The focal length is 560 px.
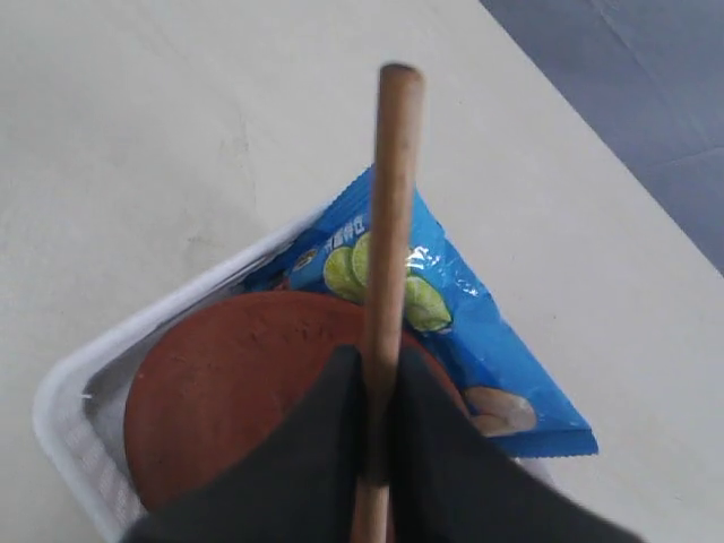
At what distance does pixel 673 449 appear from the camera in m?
0.41

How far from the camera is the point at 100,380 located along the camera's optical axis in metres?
0.26

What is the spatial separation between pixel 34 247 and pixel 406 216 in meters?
0.23

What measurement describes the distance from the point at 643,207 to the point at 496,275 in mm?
167

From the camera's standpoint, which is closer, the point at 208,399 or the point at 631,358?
the point at 208,399

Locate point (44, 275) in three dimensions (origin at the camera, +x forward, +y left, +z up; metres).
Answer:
(0.257, 0.145, -0.011)

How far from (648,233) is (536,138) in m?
0.13

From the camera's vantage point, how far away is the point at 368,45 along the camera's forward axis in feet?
1.19

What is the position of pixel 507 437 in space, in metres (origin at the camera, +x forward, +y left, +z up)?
(0.215, -0.056, -0.072)

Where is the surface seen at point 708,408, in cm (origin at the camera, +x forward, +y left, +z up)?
(44.1, -27.3, -12.4)

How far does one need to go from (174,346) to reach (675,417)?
1.243 ft

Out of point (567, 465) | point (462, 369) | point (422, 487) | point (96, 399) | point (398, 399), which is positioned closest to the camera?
point (422, 487)

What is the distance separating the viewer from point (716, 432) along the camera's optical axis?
0.44 m

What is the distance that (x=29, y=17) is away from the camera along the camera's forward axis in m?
0.28

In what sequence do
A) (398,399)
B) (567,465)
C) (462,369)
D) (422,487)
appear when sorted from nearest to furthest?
(422,487)
(398,399)
(462,369)
(567,465)

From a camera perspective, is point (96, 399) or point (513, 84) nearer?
point (96, 399)

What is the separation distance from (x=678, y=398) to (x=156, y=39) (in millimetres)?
436

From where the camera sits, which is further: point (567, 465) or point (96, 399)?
point (567, 465)

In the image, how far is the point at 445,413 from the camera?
8.9 cm

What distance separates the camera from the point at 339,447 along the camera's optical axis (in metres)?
0.08

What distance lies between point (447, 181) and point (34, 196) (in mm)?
236

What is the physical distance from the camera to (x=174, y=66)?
303 mm

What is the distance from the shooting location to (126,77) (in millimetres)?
291
